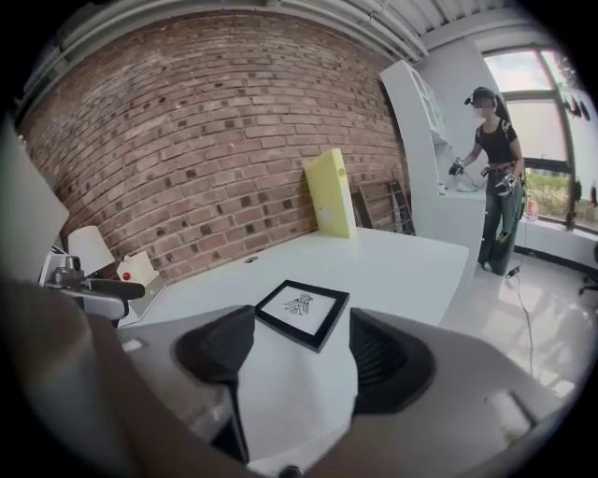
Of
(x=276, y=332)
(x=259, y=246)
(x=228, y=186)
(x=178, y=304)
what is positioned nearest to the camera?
(x=276, y=332)

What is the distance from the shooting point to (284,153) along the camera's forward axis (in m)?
0.587

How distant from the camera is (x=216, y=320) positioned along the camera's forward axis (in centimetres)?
6.1

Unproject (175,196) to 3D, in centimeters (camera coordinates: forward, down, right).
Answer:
(43.3, -16.4, -49.1)

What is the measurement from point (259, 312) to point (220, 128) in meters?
0.682

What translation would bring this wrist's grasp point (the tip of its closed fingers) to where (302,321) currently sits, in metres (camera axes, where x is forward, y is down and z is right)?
(0.097, 0.078, 0.009)

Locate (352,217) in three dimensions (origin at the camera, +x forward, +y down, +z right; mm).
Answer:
(493, -75, 188)

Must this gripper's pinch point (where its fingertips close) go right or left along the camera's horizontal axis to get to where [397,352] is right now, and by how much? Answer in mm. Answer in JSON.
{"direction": "right", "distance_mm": 48}

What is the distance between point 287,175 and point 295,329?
23.69 inches

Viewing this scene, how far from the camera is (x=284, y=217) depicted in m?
0.642

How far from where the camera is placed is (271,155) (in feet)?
1.852

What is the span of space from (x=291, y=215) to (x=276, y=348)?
1.814 feet

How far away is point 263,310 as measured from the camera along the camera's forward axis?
9.55 inches

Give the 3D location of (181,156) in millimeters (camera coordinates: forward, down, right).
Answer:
(412, -325, -470)

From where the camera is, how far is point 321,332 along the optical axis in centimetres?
17.4

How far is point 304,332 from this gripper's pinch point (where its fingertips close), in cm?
11.2

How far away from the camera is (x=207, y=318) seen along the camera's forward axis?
0.061 meters

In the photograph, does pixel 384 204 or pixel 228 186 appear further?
pixel 384 204

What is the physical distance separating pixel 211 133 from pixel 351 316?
72.2 cm

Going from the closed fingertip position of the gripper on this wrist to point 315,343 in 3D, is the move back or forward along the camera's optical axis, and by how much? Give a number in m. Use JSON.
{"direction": "forward", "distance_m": 0.055}

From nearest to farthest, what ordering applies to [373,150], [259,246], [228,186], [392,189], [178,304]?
[178,304] → [228,186] → [259,246] → [373,150] → [392,189]

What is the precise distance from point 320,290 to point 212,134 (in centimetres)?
68.5

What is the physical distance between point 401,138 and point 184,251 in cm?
172.8

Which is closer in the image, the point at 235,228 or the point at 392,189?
the point at 235,228

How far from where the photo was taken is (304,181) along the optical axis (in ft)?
2.134

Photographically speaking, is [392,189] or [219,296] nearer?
[219,296]

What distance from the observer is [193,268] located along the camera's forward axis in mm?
509
